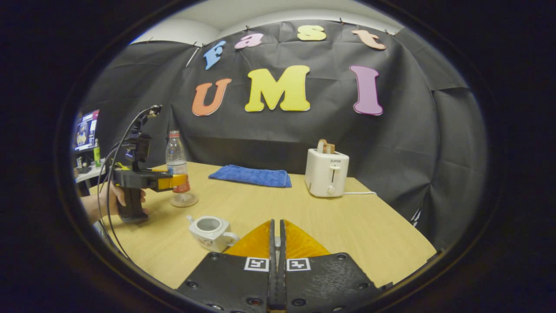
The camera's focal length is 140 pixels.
1. How do the open teapot located at <210, 231> and point <200, 180> compare, which is closer to the camera?
Between the open teapot located at <210, 231> and point <200, 180>, the one closer to the camera is the open teapot located at <210, 231>.
2. Which is closer to where the photo was taken from, point <171, 199> or point <250, 59>?
Between point <171, 199> and point <250, 59>, the lens is nearest to point <171, 199>.
3. Let me know the depth of point <173, 148>.
Judging by eye, point <173, 148> is 295 mm from the camera.
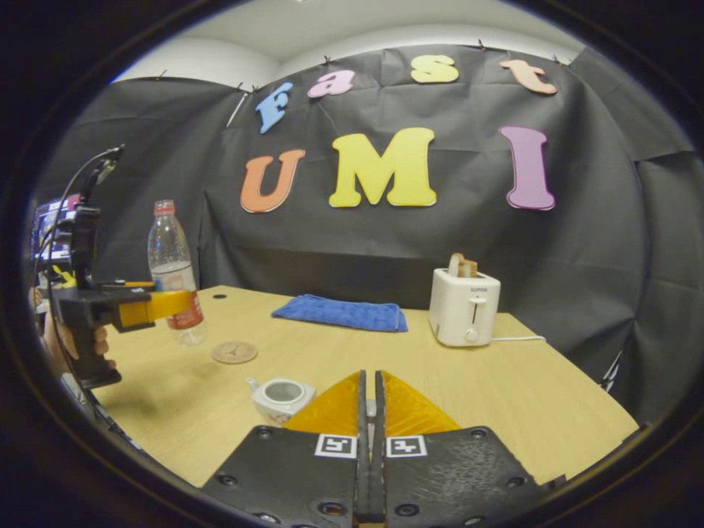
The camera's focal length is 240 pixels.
4. How do the coaster located at <234, 353> and point <416, 325> compare, which is closer to the camera?
Between the coaster located at <234, 353> and point <416, 325>, the one closer to the camera is the coaster located at <234, 353>.
5. Which is closer to where the photo was taken from, point <471, 316> or point <360, 291>?
Between point <471, 316> and point <360, 291>, the lens is nearest to point <471, 316>.
6. Let me know the depth of point <474, 358>.
Judging by eye, point <474, 358> is 375 mm from the camera.
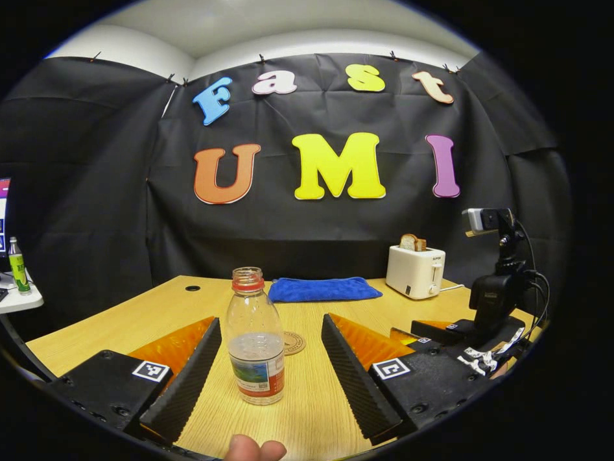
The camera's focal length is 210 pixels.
7. How do the round coaster located at <293, 343> and point <415, 265> compare, which is closer to the camera?
Between the round coaster located at <293, 343> and point <415, 265>, the one closer to the camera is the round coaster located at <293, 343>.
8. Which is closer to where the photo was taken from, point <240, 295> or point <363, 358>?
Between point <240, 295> and point <363, 358>, the lens is nearest to point <363, 358>.
9. Let me know the depth of point <140, 210>.
Judging by eye, point <140, 210> is 695 mm from the camera.
